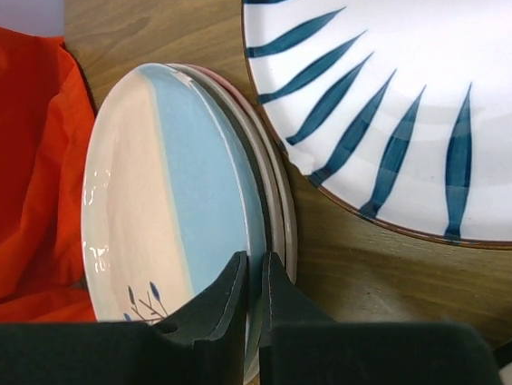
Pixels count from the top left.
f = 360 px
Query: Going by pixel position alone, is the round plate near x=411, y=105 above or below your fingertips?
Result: above
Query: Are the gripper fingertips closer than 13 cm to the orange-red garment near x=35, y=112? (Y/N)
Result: N
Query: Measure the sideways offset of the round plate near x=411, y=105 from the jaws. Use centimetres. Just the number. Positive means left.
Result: -5.8
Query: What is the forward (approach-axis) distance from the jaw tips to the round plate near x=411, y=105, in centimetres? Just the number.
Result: 3.3
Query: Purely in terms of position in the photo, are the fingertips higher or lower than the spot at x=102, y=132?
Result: lower
